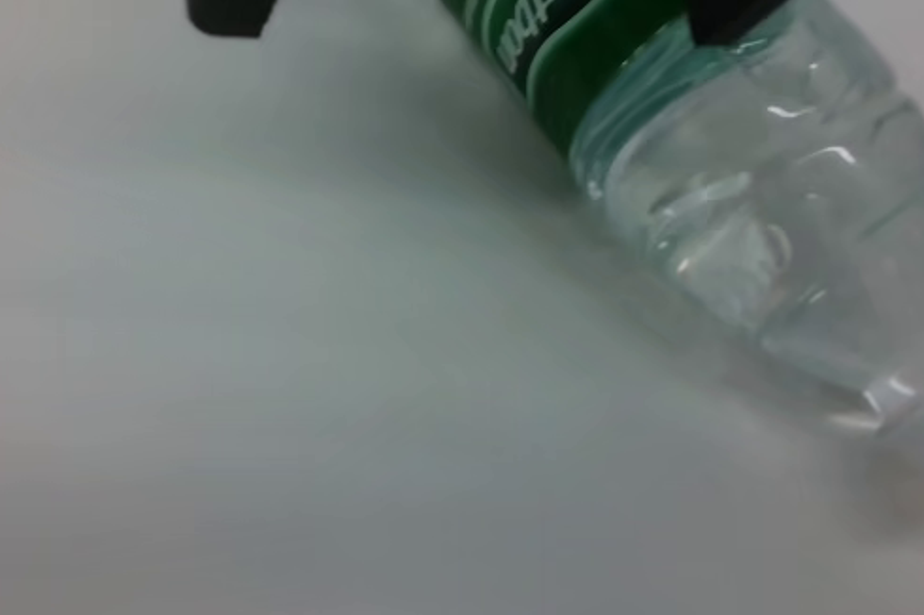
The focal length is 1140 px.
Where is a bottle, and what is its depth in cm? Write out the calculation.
Position in the image: (768, 172)
Edges: (620, 238), (842, 18)
Span in pixels = sqrt((842 - 620)^2 + (238 - 18)^2) = 313 px
Physical span ≈ 5.8 cm
Depth = focal length * physical span / span in pixels = 1140 * 5.8 / 313 = 21.1 cm
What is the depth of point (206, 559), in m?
0.199
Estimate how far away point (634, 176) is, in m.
0.213
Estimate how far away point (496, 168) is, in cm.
25.5
